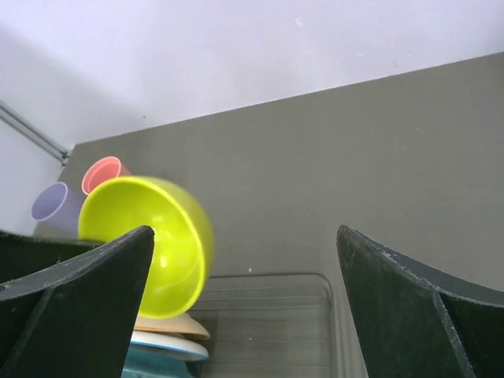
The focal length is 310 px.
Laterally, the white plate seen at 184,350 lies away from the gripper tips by 0.074 m left.
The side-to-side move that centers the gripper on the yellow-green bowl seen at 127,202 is 0.101 m left.
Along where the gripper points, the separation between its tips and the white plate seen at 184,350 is 0.007 m.
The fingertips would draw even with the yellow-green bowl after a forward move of 0.079 m.
